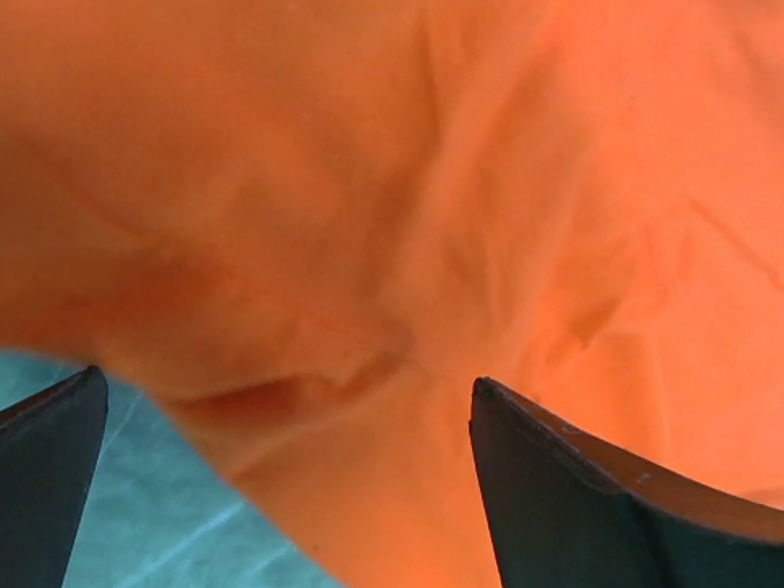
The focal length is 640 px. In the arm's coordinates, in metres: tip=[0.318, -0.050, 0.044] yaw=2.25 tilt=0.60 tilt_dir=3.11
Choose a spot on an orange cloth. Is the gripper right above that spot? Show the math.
Orange cloth: at (307, 176)
Spot straight below the gripper: (241, 329)
Error right in the picture ≈ 0.019 m
Error up in the picture ≈ 0.041 m
Picture right, in the arm's axes = (cos(yaw), sin(yaw)) = (cos(2.25), sin(2.25)) = (-0.628, 0.778)
Picture up, in the arm's axes = (-sin(yaw), cos(yaw)) = (-0.778, -0.628)
Move = error right * picture right + error up * picture up = 0.019 * (-0.628, 0.778) + 0.041 * (-0.778, -0.628) = (-0.044, -0.011) m
Target = tip + move = (0.318, -0.050) + (-0.044, -0.011) = (0.274, -0.061) m
Length of the move = sqrt((-0.044)^2 + (-0.011)^2) = 0.045 m
Lined up (within 0.02 m)? 0.045 >= 0.02, so no
